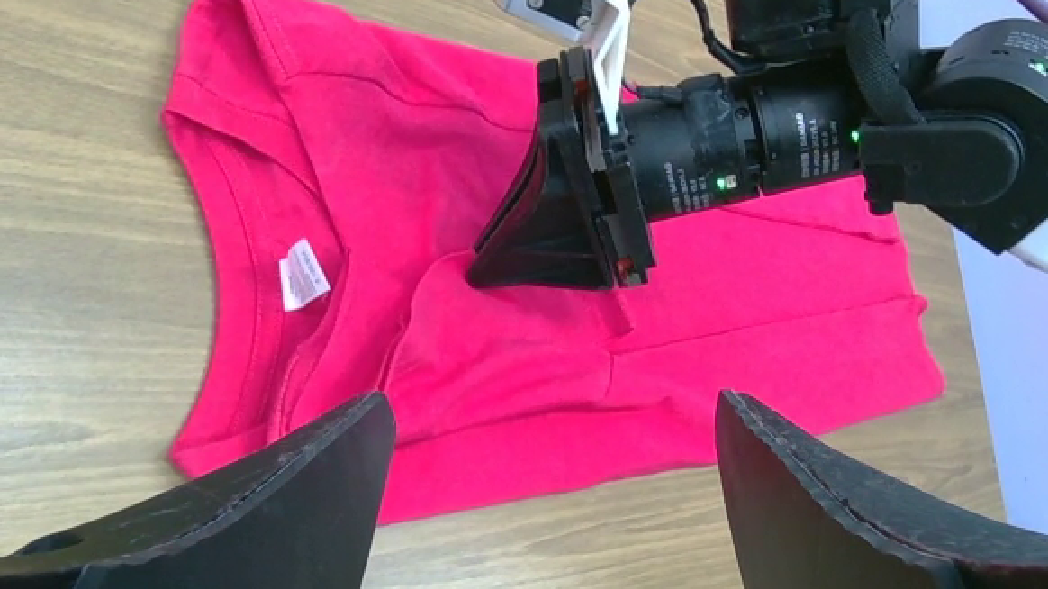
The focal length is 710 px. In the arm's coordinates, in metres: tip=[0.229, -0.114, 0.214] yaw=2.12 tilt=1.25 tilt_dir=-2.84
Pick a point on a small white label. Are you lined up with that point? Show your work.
Small white label: pixel (301, 278)
Going straight down, the gripper lands at: (278, 471)
Gap right in the image ≈ -0.003 m
Gap up in the image ≈ 0.087 m
Image right, in the arm's axes = (cos(yaw), sin(yaw)) = (cos(2.12), sin(2.12)) = (-0.522, 0.853)
Image up, in the arm's axes = (-sin(yaw), cos(yaw)) = (-0.853, -0.522)
Move = gap right * image right + gap up * image up = -0.003 * (-0.522, 0.853) + 0.087 * (-0.853, -0.522) = (-0.073, -0.048) m
Target = tip + move = (0.229, -0.114) + (-0.073, -0.048) = (0.156, -0.162) m
Length of the move = sqrt((-0.073)^2 + (-0.048)^2) = 0.087 m
Lined up (within 0.02 m)? 0.087 >= 0.02, so no
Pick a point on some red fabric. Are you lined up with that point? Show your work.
Red fabric: pixel (366, 139)
Going straight down, the gripper lands at: (278, 471)
Gap right in the image ≈ 0.021 m
Gap up in the image ≈ 0.168 m
Image right, in the arm's axes = (cos(yaw), sin(yaw)) = (cos(2.12), sin(2.12)) = (-0.522, 0.853)
Image up, in the arm's axes = (-sin(yaw), cos(yaw)) = (-0.853, -0.522)
Move = gap right * image right + gap up * image up = 0.021 * (-0.522, 0.853) + 0.168 * (-0.853, -0.522) = (-0.154, -0.070) m
Target = tip + move = (0.229, -0.114) + (-0.154, -0.070) = (0.075, -0.184) m
Length of the move = sqrt((-0.154)^2 + (-0.070)^2) = 0.169 m
Lined up (within 0.02 m)? 0.169 >= 0.02, so no
